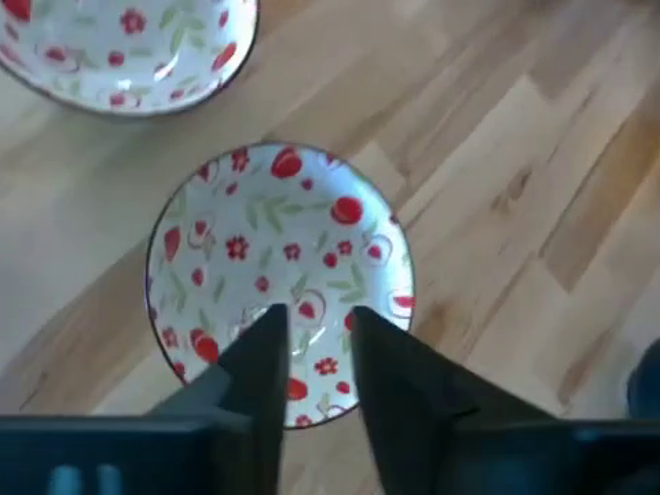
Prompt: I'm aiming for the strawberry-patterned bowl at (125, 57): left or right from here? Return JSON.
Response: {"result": "left"}

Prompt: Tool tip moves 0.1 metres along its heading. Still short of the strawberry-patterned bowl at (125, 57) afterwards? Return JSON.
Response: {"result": true}

